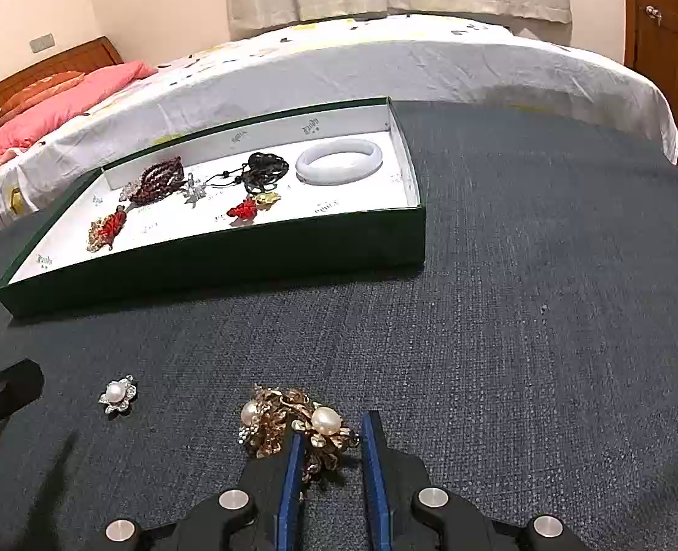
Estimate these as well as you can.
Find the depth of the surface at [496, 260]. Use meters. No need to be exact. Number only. 0.19
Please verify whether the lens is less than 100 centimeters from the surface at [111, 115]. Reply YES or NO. YES
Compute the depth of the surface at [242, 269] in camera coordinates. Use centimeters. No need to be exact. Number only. 20
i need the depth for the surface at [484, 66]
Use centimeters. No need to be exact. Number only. 44
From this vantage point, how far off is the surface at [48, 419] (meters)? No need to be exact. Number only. 0.15
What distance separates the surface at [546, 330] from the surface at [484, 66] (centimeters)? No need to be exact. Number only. 45
